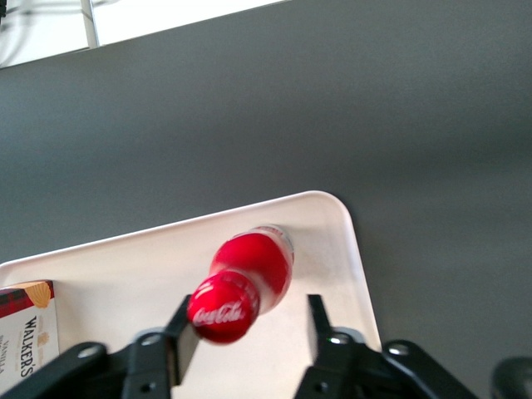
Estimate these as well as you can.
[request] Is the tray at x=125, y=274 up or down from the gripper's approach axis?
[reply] down
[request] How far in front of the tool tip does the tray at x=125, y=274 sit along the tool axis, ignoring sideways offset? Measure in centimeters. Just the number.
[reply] 15.7
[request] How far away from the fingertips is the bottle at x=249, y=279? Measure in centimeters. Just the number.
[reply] 2.5
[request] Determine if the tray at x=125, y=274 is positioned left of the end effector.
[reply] yes
